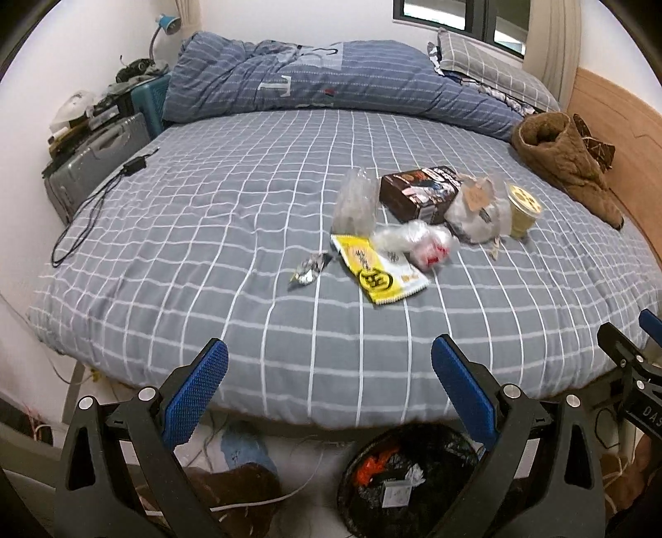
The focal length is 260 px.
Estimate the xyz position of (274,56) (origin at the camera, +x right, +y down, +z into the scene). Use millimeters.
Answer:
(-212, -857, 728)

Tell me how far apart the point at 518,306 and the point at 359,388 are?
224 millimetres

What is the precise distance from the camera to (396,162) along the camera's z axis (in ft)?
1.70

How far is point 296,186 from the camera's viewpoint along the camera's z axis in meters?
0.42

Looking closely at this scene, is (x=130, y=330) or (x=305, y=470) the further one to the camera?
(x=305, y=470)

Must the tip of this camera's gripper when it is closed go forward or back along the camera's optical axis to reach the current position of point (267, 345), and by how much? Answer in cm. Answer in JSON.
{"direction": "forward", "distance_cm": 10.7}

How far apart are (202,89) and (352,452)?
1293 millimetres

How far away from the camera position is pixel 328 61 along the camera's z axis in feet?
2.26

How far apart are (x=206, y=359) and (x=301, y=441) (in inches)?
26.20

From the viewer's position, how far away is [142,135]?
27.49 inches

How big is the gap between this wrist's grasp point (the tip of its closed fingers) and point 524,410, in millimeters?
100

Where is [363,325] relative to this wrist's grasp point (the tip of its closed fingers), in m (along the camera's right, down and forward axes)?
(0.035, 0.020, 0.121)

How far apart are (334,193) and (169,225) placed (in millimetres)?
279

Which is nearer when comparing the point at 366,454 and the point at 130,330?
the point at 130,330

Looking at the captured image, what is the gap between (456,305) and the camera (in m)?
0.27

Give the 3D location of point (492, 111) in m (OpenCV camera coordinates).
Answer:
(0.648, -0.630, 0.697)

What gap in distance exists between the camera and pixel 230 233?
33.9 centimetres

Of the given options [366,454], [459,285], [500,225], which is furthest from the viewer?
[366,454]

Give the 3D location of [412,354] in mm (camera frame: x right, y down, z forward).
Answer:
(83, 82, 234)

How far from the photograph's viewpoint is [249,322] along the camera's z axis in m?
0.25

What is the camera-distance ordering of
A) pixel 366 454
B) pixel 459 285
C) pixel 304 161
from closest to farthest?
pixel 459 285
pixel 366 454
pixel 304 161

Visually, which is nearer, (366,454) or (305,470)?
(366,454)

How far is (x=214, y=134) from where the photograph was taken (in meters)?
0.68

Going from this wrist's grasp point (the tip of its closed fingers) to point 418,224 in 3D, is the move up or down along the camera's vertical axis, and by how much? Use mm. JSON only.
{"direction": "up", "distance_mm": 90}

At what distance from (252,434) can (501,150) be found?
47.35 inches

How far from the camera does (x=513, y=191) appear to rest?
1.082 feet

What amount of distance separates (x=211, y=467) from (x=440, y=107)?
1410 mm
